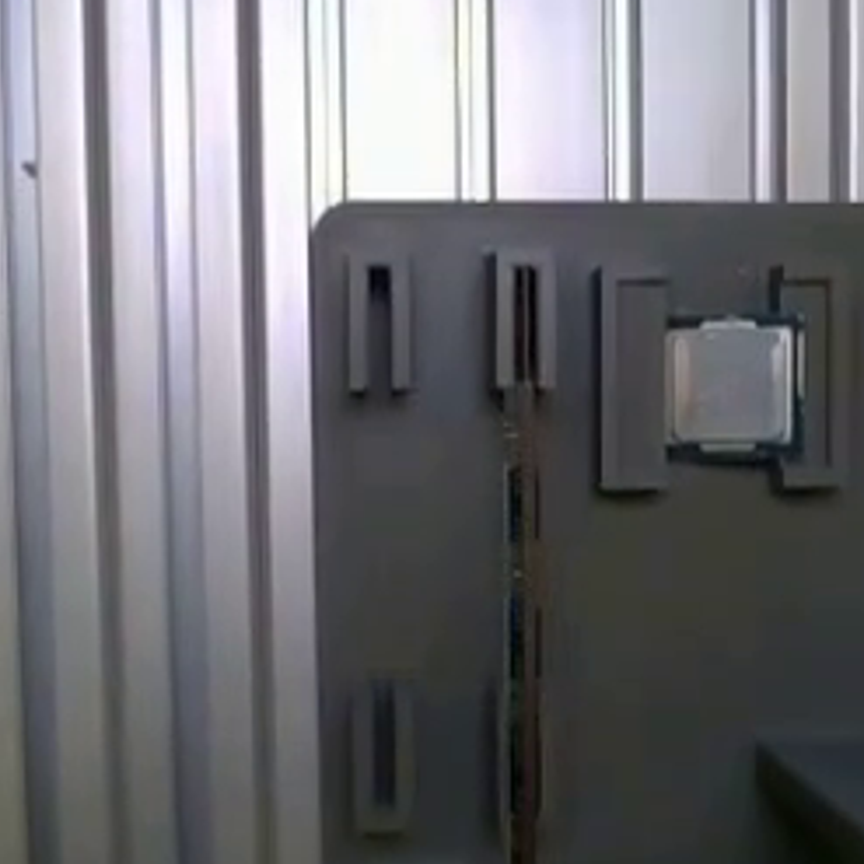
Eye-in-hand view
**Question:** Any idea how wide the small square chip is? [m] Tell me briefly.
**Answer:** Around 0.034 metres, I'd say.

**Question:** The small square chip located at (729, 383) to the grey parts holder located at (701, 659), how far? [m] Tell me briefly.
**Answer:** ~0.073 metres

